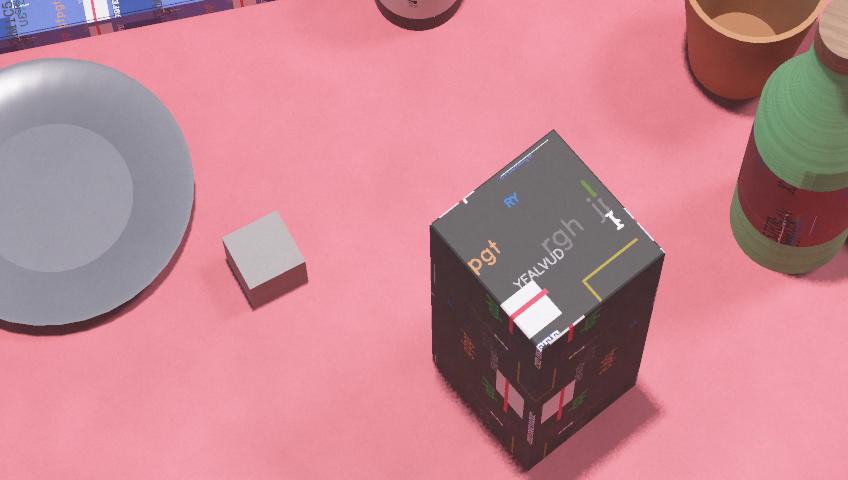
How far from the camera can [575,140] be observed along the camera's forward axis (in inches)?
53.89

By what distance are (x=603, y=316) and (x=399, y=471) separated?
7.68 inches

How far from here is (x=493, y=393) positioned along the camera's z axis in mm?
1261

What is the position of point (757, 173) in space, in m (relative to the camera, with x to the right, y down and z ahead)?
(0.155, -0.031, 1.259)

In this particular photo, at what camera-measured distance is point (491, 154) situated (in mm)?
1367

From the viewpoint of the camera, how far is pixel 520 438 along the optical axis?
1276mm

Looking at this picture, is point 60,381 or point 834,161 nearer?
point 834,161

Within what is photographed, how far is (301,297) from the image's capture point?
1.34 m

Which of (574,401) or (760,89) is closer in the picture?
(574,401)

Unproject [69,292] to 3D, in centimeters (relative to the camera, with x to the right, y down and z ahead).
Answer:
(-17.4, 2.6, 133.2)

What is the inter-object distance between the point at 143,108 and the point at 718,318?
1.003 ft

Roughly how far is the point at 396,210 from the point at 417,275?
3.6 cm

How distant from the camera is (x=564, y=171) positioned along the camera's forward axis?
1.15m

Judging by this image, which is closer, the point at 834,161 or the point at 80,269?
the point at 834,161

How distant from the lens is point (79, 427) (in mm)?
1320

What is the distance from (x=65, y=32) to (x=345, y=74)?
0.14 meters

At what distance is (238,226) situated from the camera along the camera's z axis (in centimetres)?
135.5
